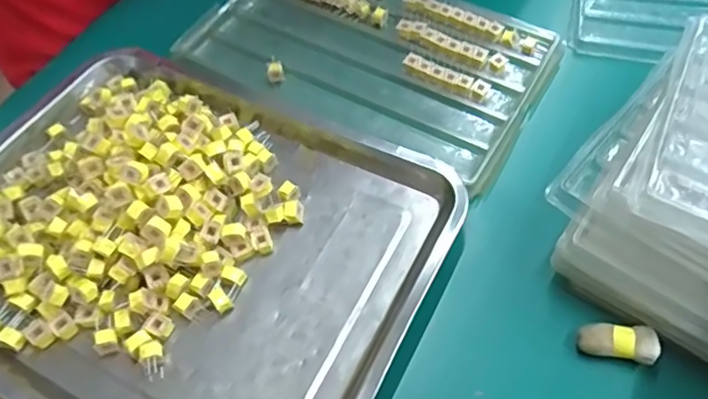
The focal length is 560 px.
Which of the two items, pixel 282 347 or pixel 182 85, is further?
pixel 182 85

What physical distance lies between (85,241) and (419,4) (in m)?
0.368

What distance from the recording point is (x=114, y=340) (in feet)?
1.340

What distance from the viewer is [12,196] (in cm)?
45.8

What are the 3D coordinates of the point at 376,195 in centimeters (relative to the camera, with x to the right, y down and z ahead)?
(1.9, -0.4, 45.9)

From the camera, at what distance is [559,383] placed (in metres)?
0.375

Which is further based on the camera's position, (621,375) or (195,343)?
(195,343)

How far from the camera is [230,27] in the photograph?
58.1cm

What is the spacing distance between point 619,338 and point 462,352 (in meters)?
0.106

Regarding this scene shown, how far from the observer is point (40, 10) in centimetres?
73.1

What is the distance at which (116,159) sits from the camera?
438 millimetres

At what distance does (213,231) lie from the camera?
0.434m

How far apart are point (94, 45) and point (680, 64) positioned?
556mm

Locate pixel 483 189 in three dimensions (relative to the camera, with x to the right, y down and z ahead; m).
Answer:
(0.106, -0.008, 0.453)

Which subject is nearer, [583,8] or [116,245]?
[116,245]

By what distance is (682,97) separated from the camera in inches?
14.71

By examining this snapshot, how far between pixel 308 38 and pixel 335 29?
0.029 m

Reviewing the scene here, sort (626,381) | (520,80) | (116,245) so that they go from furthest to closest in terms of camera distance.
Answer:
(520,80) → (116,245) → (626,381)

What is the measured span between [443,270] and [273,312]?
0.129 meters

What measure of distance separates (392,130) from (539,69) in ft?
0.487

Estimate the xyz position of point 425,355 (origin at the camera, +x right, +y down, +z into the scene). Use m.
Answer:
(0.050, 0.108, 0.393)

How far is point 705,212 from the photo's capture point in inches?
12.62

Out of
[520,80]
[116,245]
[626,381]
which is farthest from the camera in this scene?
[520,80]
